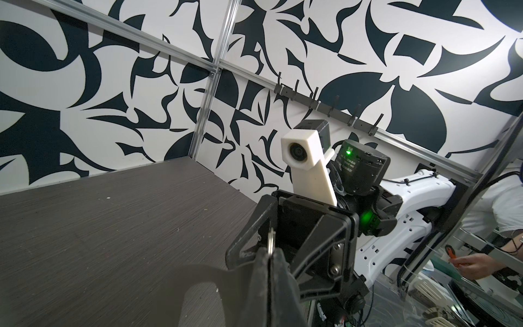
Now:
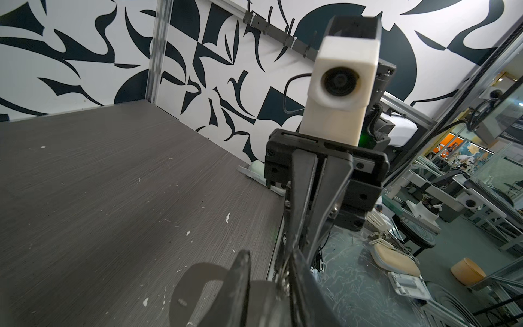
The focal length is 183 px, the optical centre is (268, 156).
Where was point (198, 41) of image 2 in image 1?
[235, 108]
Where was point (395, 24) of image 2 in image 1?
[413, 85]
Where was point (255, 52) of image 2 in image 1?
[283, 114]
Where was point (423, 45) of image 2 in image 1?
[447, 101]
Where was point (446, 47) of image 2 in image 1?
[473, 101]
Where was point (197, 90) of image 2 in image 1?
[232, 147]
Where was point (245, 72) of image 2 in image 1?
[275, 131]
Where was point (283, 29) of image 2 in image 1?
[308, 96]
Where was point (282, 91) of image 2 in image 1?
hidden
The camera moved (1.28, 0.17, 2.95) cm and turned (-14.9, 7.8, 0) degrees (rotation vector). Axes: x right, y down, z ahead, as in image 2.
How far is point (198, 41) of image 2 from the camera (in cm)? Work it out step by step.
In image 1: (235, 108)
Lens distortion: small, but non-square pixels can throw off triangulation
Depth ≈ 70.5 cm
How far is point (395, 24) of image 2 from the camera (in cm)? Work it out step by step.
In image 1: (413, 85)
Lens distortion: small, but non-square pixels can throw off triangulation
Depth ≈ 54.5 cm
